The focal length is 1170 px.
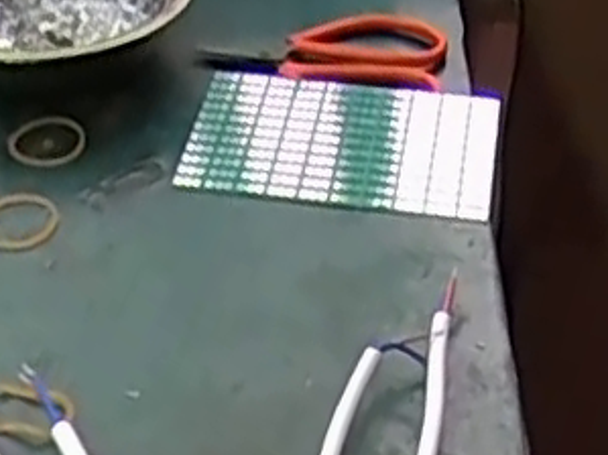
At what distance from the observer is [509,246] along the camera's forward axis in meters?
0.946

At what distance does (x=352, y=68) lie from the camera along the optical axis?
1.707 feet

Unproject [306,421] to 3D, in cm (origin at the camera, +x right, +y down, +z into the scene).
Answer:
(0.1, 6.3, 38.1)

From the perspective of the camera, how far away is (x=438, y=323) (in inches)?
15.81

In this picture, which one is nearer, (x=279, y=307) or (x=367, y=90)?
(x=279, y=307)

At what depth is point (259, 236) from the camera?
456mm

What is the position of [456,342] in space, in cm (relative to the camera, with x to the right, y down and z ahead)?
(5.3, 4.0, 40.5)

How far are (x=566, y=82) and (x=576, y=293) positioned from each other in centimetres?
18.8

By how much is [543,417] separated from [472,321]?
0.605 meters

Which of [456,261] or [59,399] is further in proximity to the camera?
[456,261]

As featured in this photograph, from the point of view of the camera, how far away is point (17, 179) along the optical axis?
1.570 ft

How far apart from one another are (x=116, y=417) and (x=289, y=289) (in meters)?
0.082

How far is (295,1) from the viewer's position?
2.053 feet

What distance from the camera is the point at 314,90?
511 millimetres

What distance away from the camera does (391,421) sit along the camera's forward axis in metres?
0.379

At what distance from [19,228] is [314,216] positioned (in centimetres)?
11.3

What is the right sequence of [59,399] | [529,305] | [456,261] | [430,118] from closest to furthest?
[59,399] → [456,261] → [430,118] → [529,305]

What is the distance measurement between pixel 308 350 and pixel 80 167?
0.462ft

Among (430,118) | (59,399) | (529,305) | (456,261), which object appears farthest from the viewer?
(529,305)

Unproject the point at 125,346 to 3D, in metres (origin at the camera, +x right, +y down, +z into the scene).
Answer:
(-0.061, 0.041, 0.405)

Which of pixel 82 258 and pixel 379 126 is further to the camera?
pixel 379 126

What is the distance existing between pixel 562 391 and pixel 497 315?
1.947 ft

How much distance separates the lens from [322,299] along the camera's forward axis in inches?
16.73
